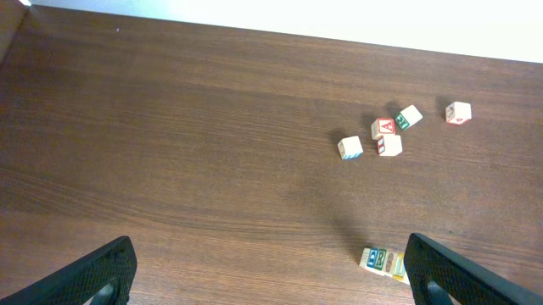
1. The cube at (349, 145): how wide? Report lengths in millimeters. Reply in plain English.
Measured across, the cube at (349, 145) comes to 38 millimetres.
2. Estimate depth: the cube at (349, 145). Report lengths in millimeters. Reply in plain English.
The camera is separated from the cube at (349, 145) by 481 millimetres.
